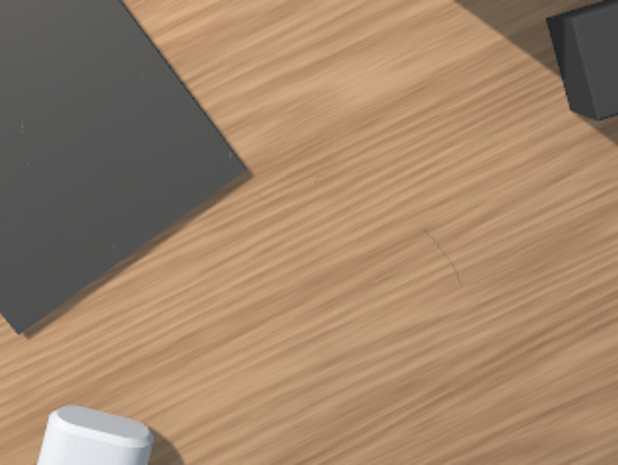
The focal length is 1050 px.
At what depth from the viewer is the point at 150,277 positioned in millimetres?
394

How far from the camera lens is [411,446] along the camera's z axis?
407mm

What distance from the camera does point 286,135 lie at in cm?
38.2

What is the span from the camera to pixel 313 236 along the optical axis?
390 millimetres

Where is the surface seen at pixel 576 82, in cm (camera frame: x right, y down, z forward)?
(9.2, -5.1, 35.5)

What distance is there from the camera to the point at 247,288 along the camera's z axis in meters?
0.39

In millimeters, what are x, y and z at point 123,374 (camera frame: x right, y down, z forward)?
(-70, 53, 401)

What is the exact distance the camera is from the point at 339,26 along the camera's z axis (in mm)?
374

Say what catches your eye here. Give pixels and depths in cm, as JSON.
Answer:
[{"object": "tile", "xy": [39, 133], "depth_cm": 37.9}]

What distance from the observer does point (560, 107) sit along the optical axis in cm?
38.0

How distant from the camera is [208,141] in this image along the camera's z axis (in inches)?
14.92
